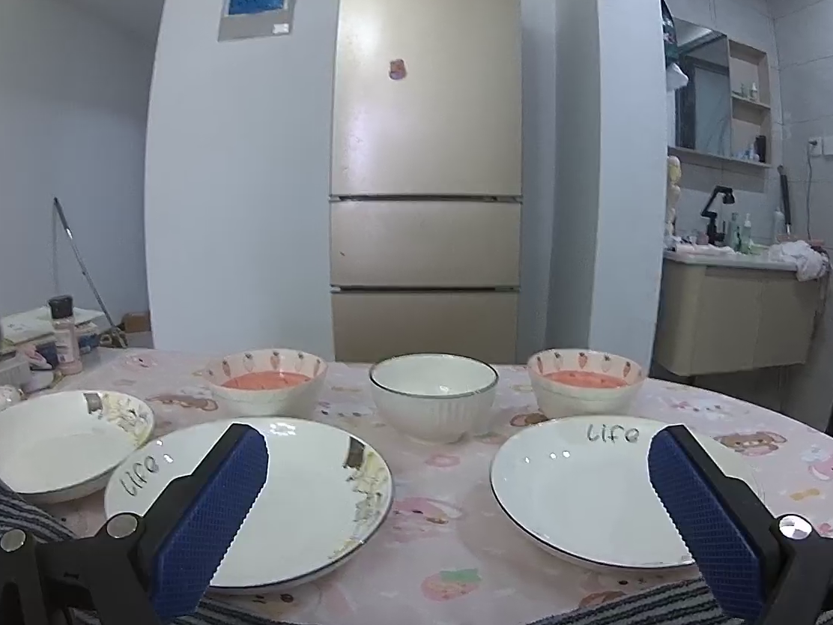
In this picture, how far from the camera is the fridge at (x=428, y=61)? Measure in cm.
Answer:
111.4 cm
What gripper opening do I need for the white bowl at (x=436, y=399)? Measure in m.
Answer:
0.099 m
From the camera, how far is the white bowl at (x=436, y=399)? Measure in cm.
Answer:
35.5 cm
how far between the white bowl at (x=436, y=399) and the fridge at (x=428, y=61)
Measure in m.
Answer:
1.036 m
